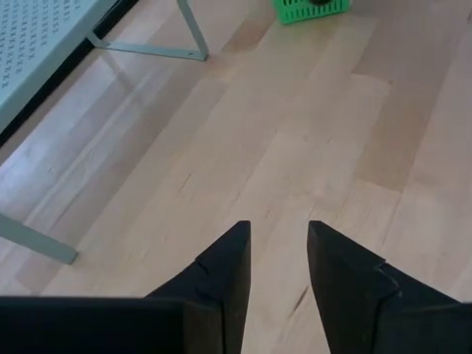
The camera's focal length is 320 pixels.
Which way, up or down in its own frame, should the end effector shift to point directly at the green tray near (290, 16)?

It's up in the gripper's frame.

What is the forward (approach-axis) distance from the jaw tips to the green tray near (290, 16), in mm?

The green tray near (290, 16): 383mm.

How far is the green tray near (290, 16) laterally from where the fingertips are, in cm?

About 4.5cm right, I think.

